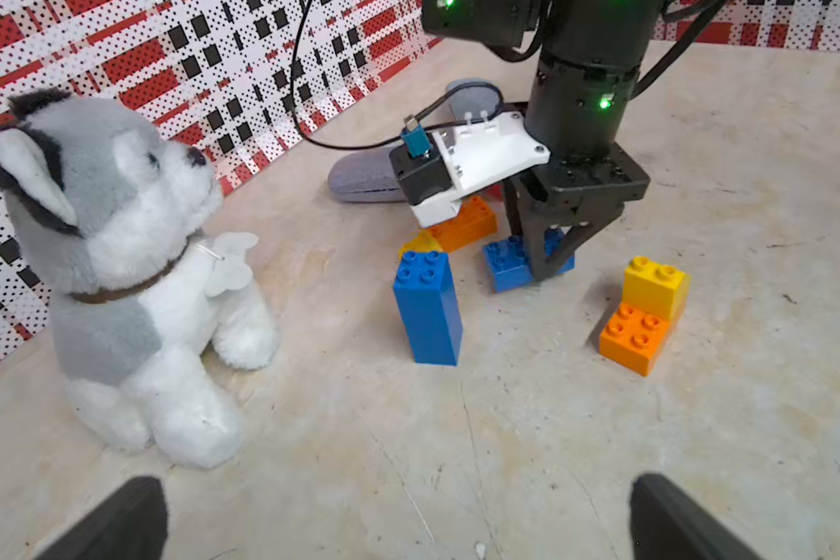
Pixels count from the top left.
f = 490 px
In camera directions, the orange brick at (x=636, y=331) must be moved to the stuffed dog at (x=113, y=196) by 31 cm left, 8 cm up and 5 cm back.
Carrying the orange brick at (x=636, y=331) to the tall blue brick at (x=425, y=289) means a horizontal move to the left in the frame.
In image terms, the vertical direction the tall blue brick at (x=425, y=289) must move to reach the stuffed dog is up.
